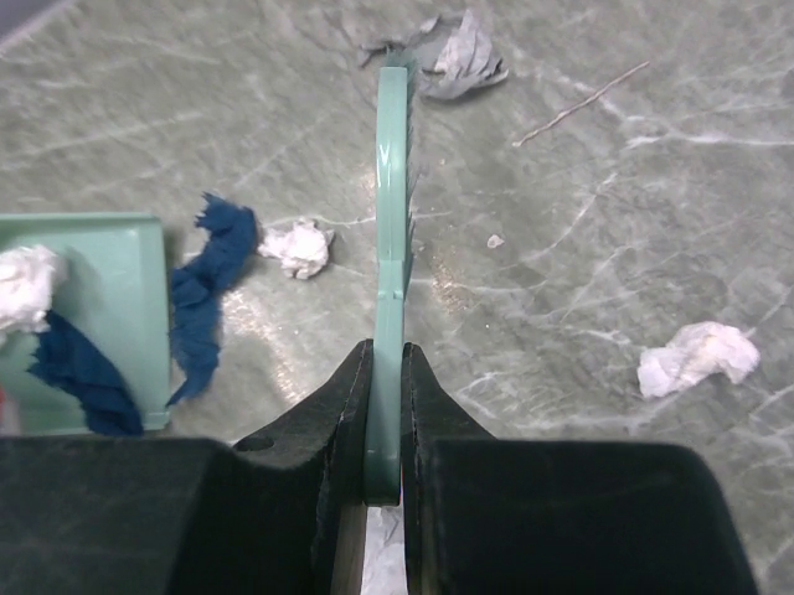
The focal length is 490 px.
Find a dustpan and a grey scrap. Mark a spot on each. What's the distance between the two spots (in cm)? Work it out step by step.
Dustpan: at (114, 294), depth ≈ 33.6 cm
Grey scrap: at (450, 46), depth ≈ 32.1 cm
Gap in the image plane ≈ 28.4 cm
Depth gap = 33.6 − 32.1 = 1.5 cm
Total distance = √(gap in the image plane² + depth gap²) = √(28.4² + 1.5²) = 28.4 cm
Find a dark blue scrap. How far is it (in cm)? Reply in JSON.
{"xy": [200, 284], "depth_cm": 32.9}
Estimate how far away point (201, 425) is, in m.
0.327
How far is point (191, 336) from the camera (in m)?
0.331
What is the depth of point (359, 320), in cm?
32.4
